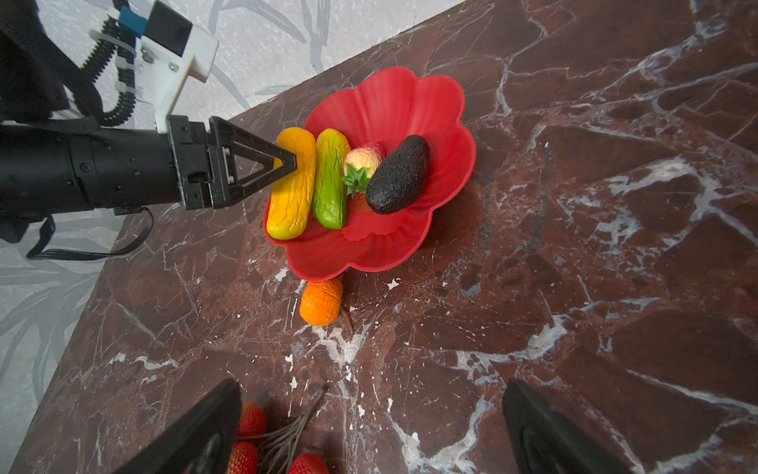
Operator: Tell me: right or left, which direction moves the gripper toward the red fruit bowl located at (398, 106)?
Robot: right
Operator: Is the orange ball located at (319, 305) positioned to the right of the end effector? (Y/N)
Robot: N
Operator: Would a straight-line move of 360 millimetres from the gripper's fingertips be too short to reach the strawberry located at (312, 459)? (Y/N)
Robot: N
